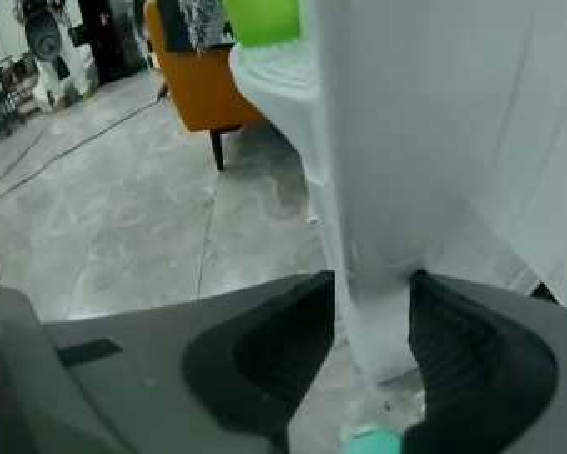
From the look of it, the spot at pixel column 434, row 204 is 7.7 centimeters from the camera.
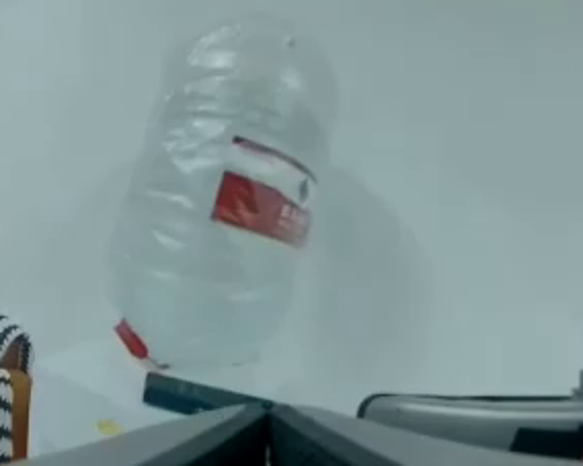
From the look of it, the spot at pixel column 444, row 237 is 57.4 centimeters from the camera.
